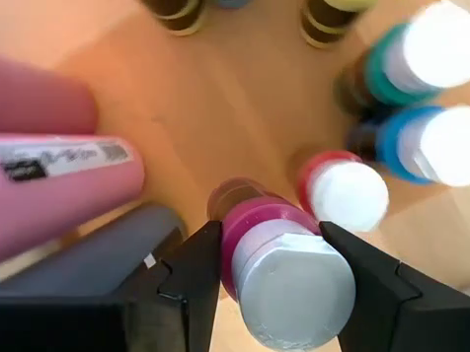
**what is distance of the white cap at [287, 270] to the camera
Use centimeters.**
Approx. 7.2 centimeters.

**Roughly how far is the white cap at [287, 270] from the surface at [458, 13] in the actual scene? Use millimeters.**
Approx. 100 millimeters.

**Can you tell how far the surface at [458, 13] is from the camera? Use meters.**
Approx. 0.102 meters.

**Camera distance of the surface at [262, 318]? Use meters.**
Approx. 0.073 meters.

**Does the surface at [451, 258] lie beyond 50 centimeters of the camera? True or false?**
False.

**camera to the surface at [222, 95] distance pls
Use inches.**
Approx. 8.3 inches.

